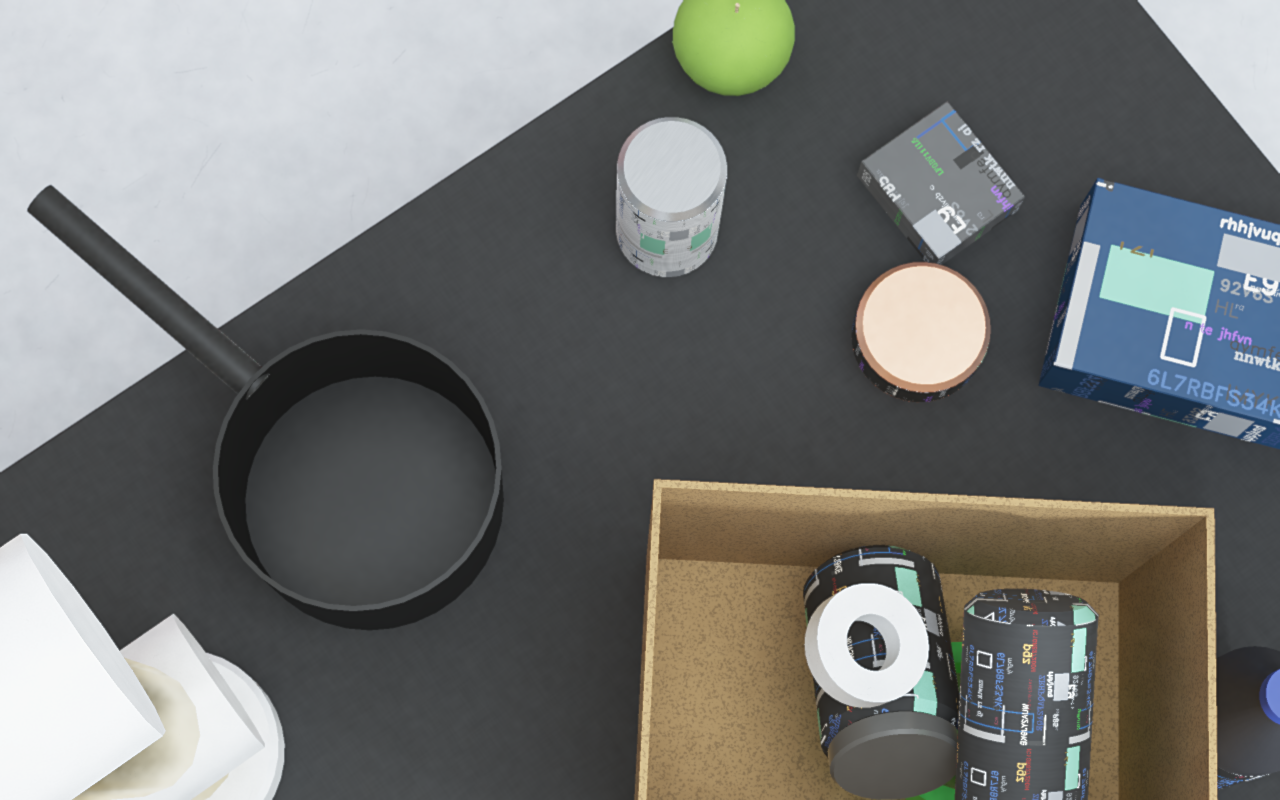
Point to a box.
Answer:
(940,185)

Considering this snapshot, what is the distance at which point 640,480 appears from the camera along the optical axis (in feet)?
4.77

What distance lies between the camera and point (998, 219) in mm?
1483

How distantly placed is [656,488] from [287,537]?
313mm

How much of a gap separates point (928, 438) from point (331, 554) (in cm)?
38.4

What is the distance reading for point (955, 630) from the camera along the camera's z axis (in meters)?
1.43

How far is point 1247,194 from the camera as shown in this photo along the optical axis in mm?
1507

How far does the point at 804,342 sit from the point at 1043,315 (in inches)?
6.14

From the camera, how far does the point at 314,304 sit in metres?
1.48

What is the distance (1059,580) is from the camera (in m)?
1.44

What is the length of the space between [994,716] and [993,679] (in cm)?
2.0

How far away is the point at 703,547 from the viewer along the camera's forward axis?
4.574 ft

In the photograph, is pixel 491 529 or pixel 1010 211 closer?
pixel 491 529

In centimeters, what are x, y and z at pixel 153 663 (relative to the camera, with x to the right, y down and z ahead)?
(-26.4, 14.3, 124.7)

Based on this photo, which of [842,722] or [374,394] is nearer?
[842,722]

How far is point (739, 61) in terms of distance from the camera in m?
1.46

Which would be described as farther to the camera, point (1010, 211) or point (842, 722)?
point (1010, 211)

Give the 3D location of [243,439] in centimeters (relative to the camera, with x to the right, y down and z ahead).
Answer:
(-24.3, 2.4, 140.9)
